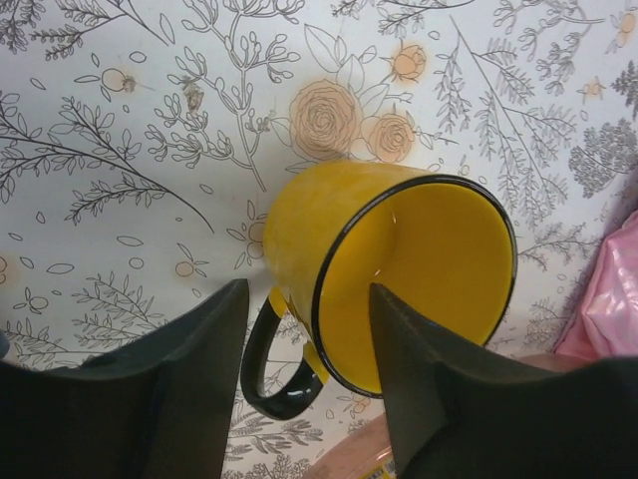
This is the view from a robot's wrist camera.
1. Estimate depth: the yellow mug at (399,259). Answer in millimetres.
211
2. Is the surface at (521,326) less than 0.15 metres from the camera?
No.
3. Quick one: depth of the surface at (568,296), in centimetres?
31
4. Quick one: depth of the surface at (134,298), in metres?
0.19
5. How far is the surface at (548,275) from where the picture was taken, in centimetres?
30
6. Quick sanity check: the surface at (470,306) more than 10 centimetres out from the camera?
Yes.
